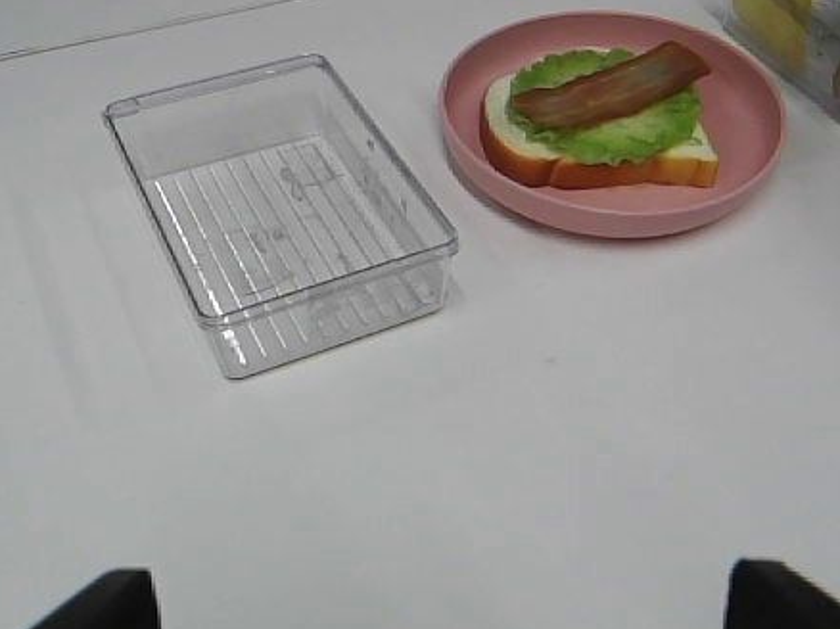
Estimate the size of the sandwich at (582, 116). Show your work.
Physical size: about 13.2 cm
Edges: (480, 118), (700, 114)
Size in the image = sqrt((700 - 480)^2 + (118 - 114)^2) = 220 px
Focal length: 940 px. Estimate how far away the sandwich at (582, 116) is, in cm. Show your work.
Distance from the camera = focal length * physical size / size in the image = 940 * 13.2 / 220 = 56.4 cm
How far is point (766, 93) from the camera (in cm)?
58.8
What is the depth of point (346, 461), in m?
0.439
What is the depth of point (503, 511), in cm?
42.3
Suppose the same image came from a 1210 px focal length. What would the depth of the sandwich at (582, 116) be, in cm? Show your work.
Distance from the camera = focal length * physical size / size in the image = 1210 * 13.2 / 220 = 72.6 cm
